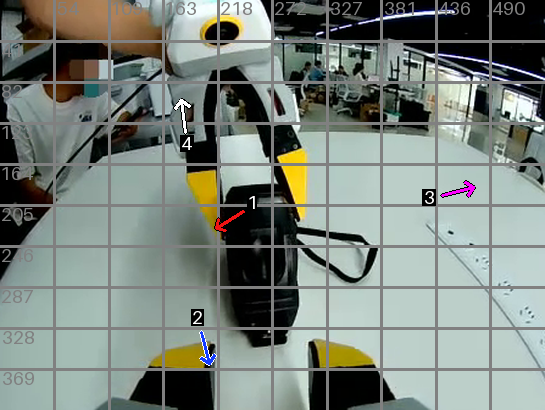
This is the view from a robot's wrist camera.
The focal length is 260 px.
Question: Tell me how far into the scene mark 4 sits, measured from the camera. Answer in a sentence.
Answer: The z-distance from the camera to mark 4 is 0.178m.

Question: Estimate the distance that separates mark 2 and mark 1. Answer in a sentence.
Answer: A straight line from mark 2 to mark 1 would be 0.099m long.

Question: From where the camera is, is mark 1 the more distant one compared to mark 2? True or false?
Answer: True

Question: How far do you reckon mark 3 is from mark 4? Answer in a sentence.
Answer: The 3D distance between mark 3 and mark 4 comes to 0.515m.

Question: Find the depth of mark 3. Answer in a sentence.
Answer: The z-distance from the camera to mark 3 is 0.394m.

